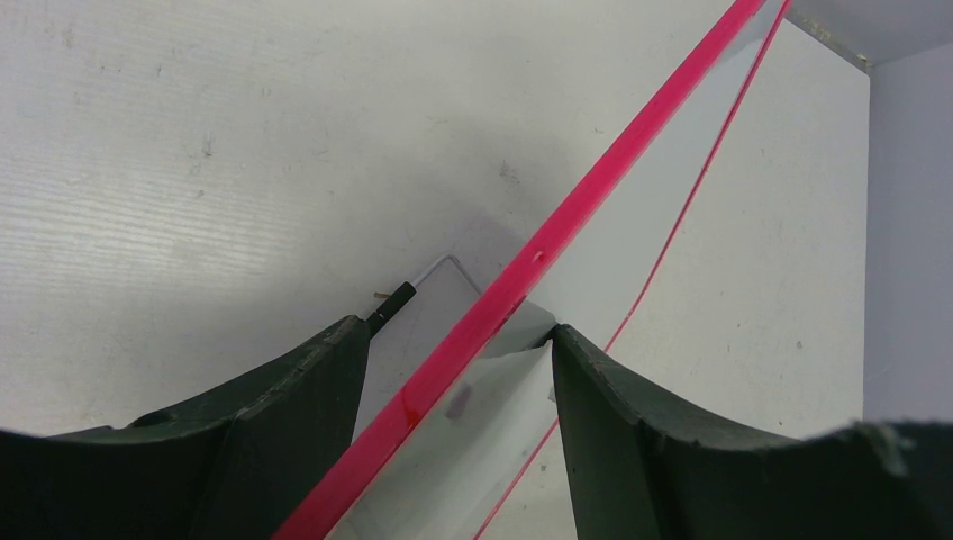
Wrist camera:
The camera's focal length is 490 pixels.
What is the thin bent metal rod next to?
It is next to the long strip running diagonally across the view.

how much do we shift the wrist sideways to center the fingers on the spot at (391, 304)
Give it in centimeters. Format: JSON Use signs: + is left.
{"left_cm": 4.7}

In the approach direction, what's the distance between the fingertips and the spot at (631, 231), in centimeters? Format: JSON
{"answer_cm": 3.9}

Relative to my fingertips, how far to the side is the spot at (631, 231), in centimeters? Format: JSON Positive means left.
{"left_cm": -6.0}

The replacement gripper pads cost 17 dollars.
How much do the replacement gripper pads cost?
The replacement gripper pads cost 17 dollars.

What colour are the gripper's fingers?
The gripper's fingers are black.

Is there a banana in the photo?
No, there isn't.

